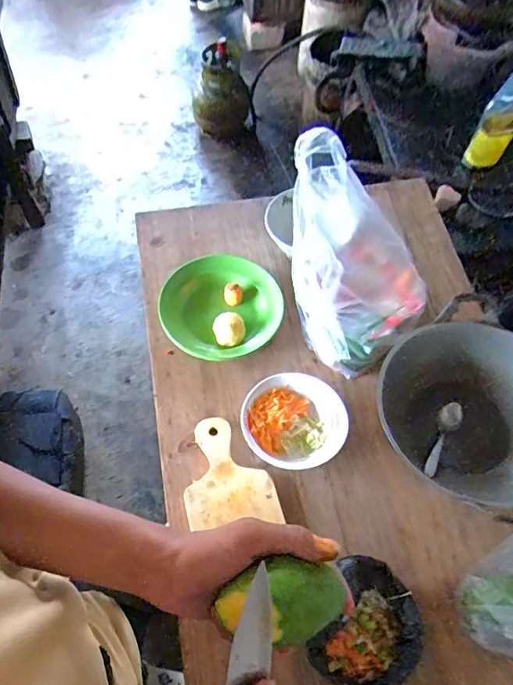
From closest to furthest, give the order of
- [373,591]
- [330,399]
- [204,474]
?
[373,591] < [204,474] < [330,399]

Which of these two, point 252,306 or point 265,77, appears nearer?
point 252,306

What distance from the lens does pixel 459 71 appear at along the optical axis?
1.72 m

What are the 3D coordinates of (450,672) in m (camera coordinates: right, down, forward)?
(0.257, 0.444, 0.569)

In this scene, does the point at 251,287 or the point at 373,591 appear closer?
the point at 373,591

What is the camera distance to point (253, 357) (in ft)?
2.75

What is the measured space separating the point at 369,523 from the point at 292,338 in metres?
0.34

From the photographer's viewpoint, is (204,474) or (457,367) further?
(457,367)

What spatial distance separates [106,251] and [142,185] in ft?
1.40

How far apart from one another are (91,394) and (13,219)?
2.254 ft

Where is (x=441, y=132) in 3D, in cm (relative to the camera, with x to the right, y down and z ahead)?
(52.6, -58.0, 168.9)

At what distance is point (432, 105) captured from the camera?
1.75 m

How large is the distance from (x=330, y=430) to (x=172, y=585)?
18.75 inches

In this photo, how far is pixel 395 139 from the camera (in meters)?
1.67

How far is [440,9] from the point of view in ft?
5.86

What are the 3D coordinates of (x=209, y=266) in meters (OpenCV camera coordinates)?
(-0.098, -0.119, 0.889)

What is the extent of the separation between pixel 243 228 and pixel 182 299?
0.23m

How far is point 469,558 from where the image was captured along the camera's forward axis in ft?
2.18

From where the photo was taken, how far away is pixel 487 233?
1522 mm

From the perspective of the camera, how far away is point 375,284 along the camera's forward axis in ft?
2.98

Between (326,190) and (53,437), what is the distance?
1.00m

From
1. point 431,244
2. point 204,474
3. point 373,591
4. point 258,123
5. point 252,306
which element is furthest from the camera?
point 258,123

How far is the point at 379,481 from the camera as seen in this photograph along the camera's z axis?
73.0 centimetres
